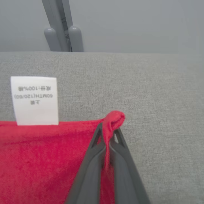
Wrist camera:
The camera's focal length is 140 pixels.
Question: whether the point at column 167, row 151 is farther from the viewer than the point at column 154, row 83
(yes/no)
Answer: No.

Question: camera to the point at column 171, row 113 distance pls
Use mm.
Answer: About 150 mm.

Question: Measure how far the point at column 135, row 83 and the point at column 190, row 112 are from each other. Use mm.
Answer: About 69 mm.

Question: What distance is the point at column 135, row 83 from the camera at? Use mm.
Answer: About 172 mm.

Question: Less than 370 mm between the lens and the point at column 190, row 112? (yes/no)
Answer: Yes.

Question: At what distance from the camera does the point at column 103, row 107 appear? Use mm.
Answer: About 155 mm.

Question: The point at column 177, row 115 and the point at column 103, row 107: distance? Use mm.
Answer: About 81 mm.

